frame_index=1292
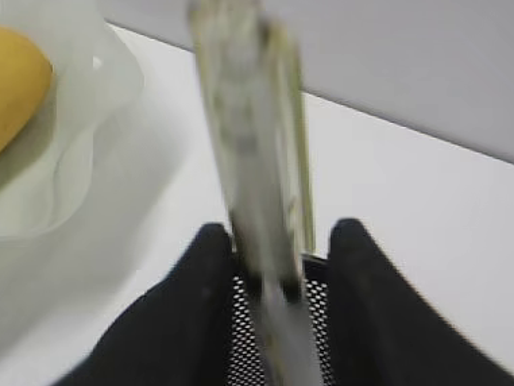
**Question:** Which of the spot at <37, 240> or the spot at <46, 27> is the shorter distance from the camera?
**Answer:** the spot at <37, 240>

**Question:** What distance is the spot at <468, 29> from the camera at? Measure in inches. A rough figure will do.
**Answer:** Its depth is about 11 inches.

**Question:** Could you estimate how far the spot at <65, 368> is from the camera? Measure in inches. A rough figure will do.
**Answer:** It's roughly 10 inches from the lens.

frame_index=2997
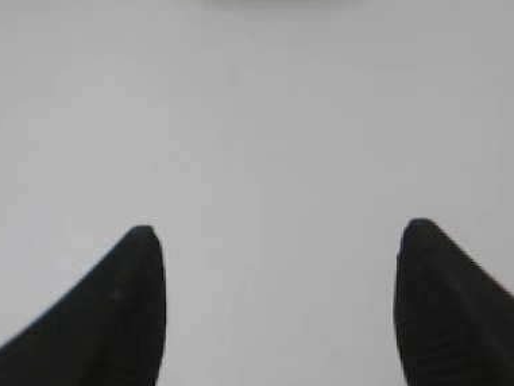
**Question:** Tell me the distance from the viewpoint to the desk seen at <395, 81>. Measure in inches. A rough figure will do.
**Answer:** That's 17 inches.

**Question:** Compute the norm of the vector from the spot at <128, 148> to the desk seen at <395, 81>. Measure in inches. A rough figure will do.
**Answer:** Estimated: 7 inches.

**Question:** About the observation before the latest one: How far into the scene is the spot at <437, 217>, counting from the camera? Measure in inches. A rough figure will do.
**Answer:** 11 inches from the camera.

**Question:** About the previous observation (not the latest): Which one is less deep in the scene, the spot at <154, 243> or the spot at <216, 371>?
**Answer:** The spot at <216, 371> is closer to the camera.

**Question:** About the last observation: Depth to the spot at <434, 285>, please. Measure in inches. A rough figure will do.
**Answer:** Roughly 4 inches.

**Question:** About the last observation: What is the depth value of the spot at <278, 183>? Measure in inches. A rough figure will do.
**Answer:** 16 inches.

